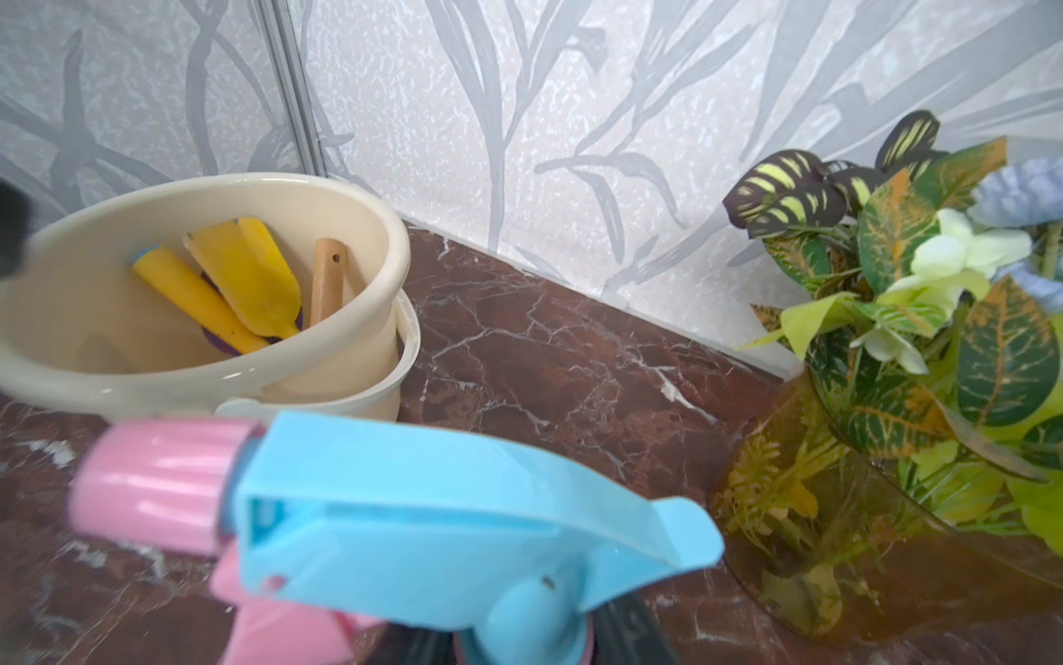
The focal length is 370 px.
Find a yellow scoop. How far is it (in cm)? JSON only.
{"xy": [234, 250], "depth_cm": 29.4}
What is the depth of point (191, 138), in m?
0.551
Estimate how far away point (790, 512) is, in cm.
28.3
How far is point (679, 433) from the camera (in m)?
0.393
